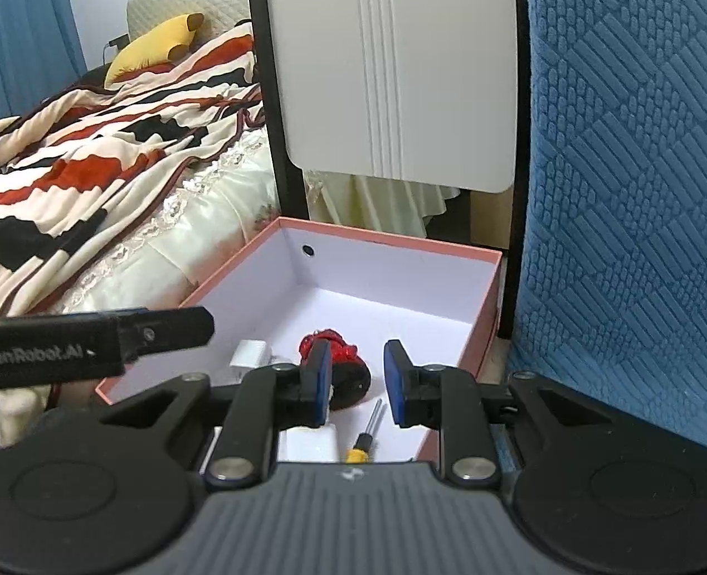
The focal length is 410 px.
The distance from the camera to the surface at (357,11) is 351 millimetres.
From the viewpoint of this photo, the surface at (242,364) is 478 millimetres away.
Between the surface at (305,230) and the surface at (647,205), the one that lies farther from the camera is the surface at (305,230).
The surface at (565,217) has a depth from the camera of 324 millimetres.
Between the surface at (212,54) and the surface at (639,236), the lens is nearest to the surface at (639,236).
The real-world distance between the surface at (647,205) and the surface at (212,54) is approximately 1277 millimetres.
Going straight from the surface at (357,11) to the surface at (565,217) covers 289 millimetres.
